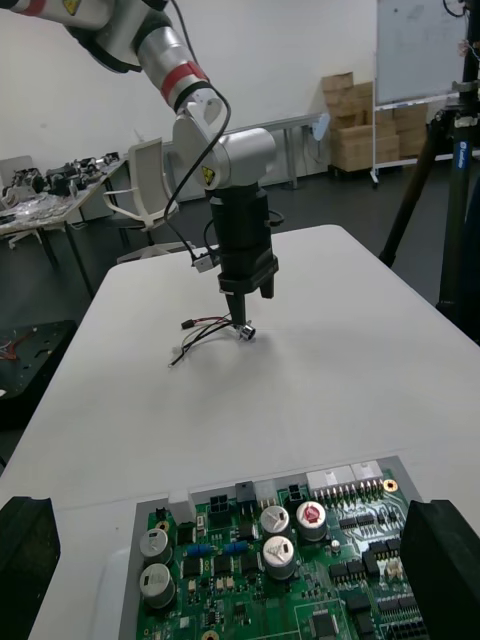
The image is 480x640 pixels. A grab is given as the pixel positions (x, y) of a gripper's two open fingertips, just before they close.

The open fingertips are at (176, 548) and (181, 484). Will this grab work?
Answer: Yes

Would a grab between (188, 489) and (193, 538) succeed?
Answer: Yes

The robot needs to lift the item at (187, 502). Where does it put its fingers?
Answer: [[183, 479], [193, 553]]

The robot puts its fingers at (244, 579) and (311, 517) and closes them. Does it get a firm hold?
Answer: No

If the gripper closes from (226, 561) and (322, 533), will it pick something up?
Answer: No

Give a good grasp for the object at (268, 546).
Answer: [[273, 496], [292, 610]]

